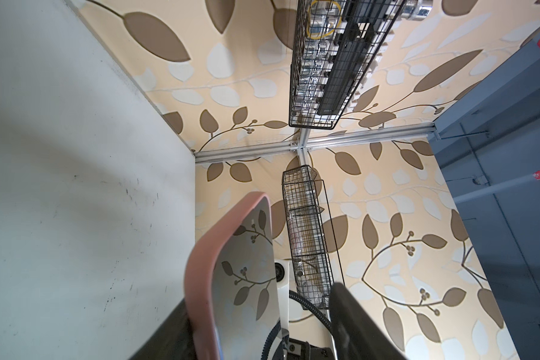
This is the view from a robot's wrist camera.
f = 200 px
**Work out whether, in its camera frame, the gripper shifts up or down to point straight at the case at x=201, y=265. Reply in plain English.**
Up from the camera's view.

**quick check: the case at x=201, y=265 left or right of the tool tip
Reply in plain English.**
Hmm, left.

